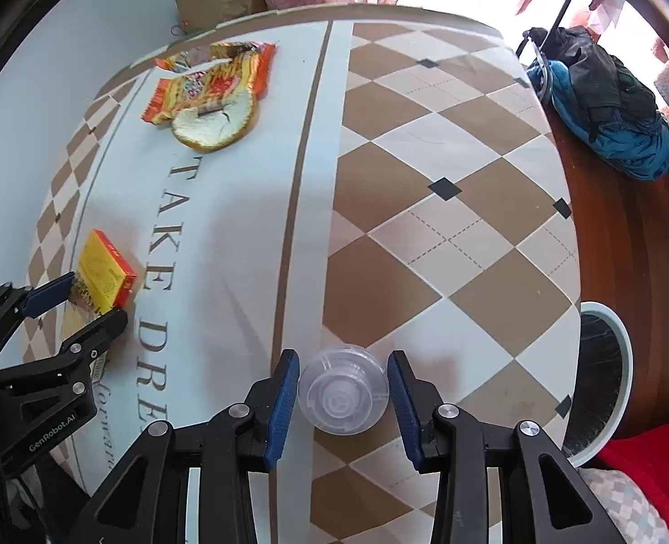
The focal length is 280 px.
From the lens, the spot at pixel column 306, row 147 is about 16 centimetres away.
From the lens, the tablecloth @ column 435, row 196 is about 14 centimetres away.
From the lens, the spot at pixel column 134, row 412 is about 14 centimetres away.
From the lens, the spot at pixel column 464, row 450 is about 6 centimetres away.
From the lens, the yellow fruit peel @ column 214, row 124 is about 16 centimetres away.
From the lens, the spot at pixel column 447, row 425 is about 7 centimetres away.
